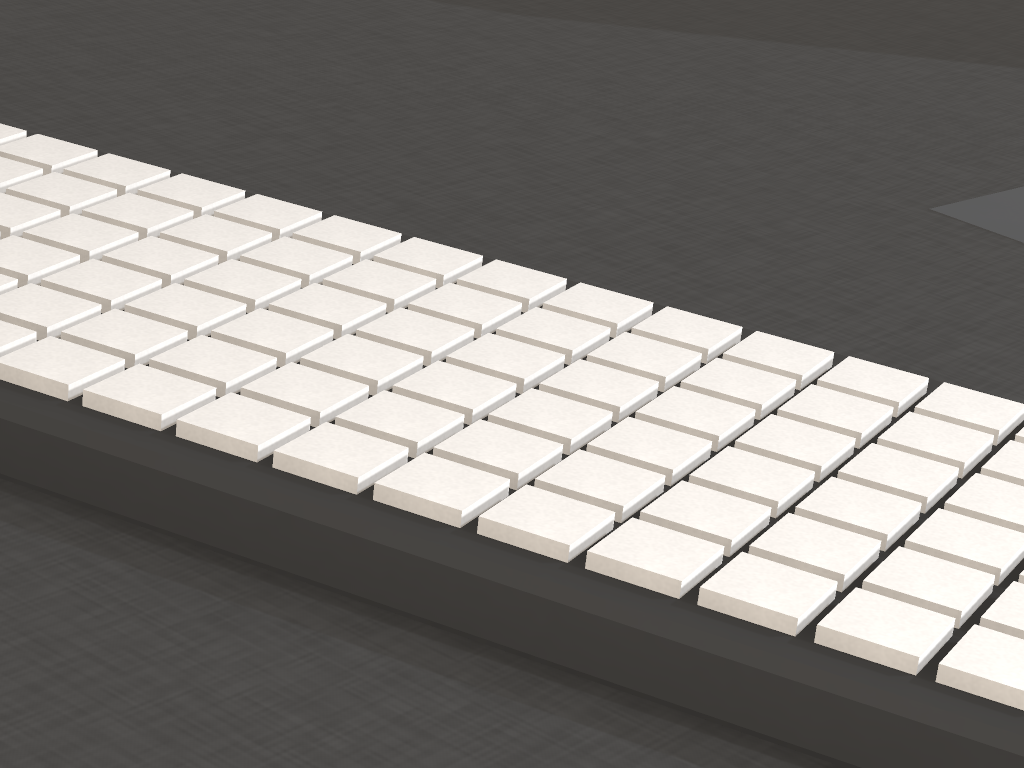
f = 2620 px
How much distance lies between the spot at 540,443 and the spot at 951,634, point to point, in inches? Reply in plain English.
=> The distance separating the spot at 540,443 and the spot at 951,634 is roughly 3.2 inches.
Is the spot at 855,353 nearer than 32 inches to the camera or not?
=> Yes
At what distance from the camera does the spot at 429,754 appear, in inches? Reply in plain English.
=> In camera coordinates, the spot at 429,754 has a depth of 14.7 inches.
the depth at the spot at 821,455, in inches? Reply in plain English.
=> In this image, the depth of the spot at 821,455 is roughly 17.6 inches.
